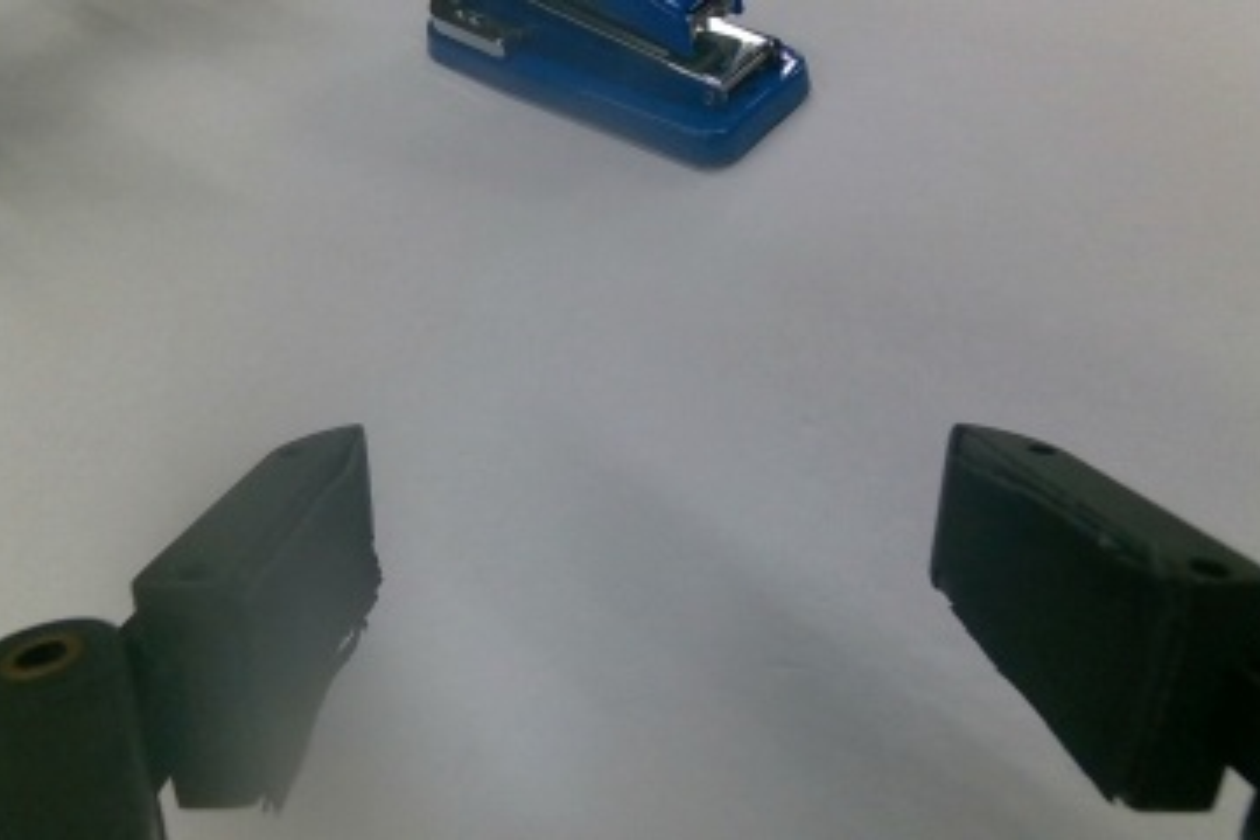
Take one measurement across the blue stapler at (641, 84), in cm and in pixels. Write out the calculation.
Physical span ≈ 9.8 cm
Opposite edges: (495, 84), (806, 84)
Apparent span = 806 - 495 = 311 px
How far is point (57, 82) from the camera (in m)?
0.307
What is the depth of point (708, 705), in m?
0.136
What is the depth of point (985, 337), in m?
0.169
